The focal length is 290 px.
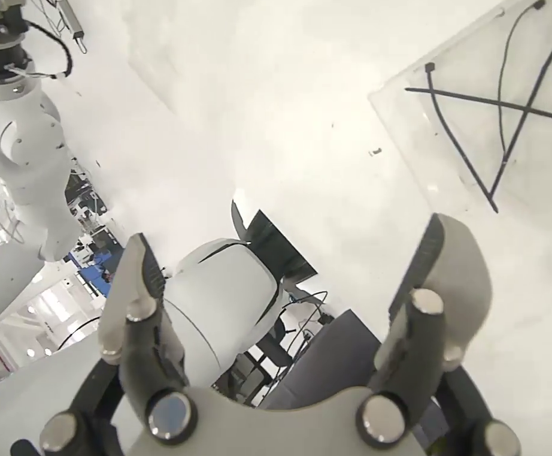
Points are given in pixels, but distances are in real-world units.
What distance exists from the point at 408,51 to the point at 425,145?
60mm

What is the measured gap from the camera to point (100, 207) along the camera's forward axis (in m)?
4.094

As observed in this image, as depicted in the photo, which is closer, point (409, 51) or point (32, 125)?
point (409, 51)

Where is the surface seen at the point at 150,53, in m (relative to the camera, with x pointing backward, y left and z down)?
(-0.371, 0.167, -0.236)

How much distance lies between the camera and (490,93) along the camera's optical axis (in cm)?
15.4

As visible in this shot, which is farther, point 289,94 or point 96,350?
point 96,350

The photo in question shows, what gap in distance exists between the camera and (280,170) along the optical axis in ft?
1.055

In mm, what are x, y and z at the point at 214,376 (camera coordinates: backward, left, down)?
(-527, 110, 273)

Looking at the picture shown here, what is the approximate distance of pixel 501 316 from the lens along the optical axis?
22.8 centimetres

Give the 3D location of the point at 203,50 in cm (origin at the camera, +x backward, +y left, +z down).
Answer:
(-29.6, 7.6, -18.9)

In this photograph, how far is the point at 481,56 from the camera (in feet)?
0.484

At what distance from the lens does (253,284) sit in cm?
58.3

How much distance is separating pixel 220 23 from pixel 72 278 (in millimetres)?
5002

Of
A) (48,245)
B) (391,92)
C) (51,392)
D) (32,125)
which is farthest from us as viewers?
(48,245)

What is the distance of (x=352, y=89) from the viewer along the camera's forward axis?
209 millimetres

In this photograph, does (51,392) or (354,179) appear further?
(51,392)

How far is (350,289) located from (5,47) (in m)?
0.446

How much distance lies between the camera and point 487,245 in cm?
20.4

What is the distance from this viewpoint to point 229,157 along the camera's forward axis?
0.381 m

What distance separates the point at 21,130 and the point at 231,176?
0.868 feet

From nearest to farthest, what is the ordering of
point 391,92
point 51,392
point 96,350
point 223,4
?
point 391,92 → point 223,4 → point 51,392 → point 96,350

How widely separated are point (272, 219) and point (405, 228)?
186 millimetres

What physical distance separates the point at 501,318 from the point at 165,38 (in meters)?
0.445
